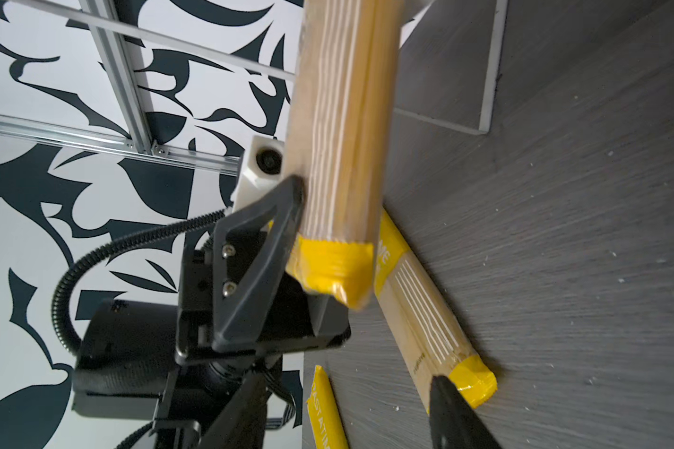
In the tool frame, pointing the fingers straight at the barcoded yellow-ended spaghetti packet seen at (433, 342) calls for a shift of 78 millimetres to the right and 150 millimetres down.
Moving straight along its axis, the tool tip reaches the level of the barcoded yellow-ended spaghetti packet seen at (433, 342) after 151 millimetres.
